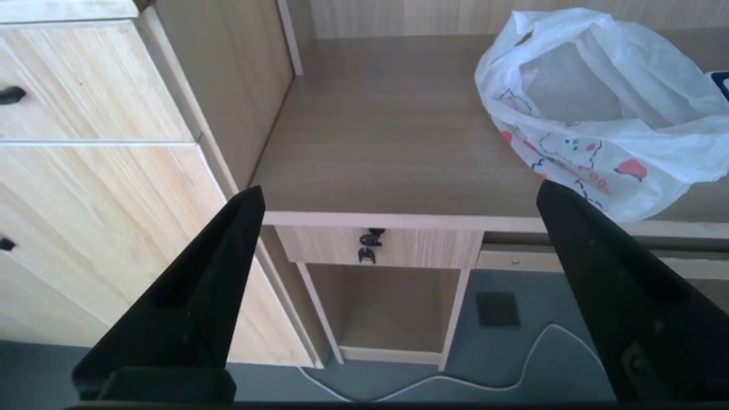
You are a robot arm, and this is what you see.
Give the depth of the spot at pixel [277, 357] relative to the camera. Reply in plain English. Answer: The z-distance from the camera to the spot at pixel [277, 357] is 85.3 centimeters.
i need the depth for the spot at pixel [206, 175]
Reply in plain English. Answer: The scene depth at the spot at pixel [206, 175] is 42.0 centimeters.
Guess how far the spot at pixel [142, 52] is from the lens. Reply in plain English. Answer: From where the picture was taken, the spot at pixel [142, 52] is about 31.3 centimeters away.
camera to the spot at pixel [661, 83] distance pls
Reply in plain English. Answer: Measured from the camera, the spot at pixel [661, 83] is 47.2 centimeters away.
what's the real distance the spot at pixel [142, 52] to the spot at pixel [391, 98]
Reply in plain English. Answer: The actual distance between the spot at pixel [142, 52] and the spot at pixel [391, 98] is close to 35.7 centimeters.
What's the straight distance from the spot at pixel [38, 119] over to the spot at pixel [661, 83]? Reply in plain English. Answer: A string stretched from the spot at pixel [38, 119] to the spot at pixel [661, 83] would measure 72.3 centimeters.
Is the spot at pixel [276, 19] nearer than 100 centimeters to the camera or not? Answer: yes
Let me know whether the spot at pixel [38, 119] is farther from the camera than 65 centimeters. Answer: no
